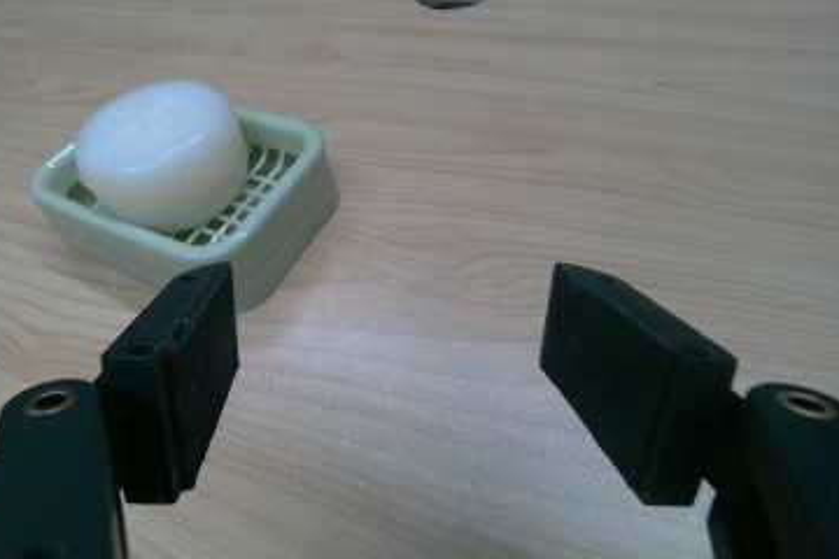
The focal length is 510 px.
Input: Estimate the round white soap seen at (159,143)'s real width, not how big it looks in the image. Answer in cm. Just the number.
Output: 6.4
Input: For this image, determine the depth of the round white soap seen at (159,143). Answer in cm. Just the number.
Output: 18.8
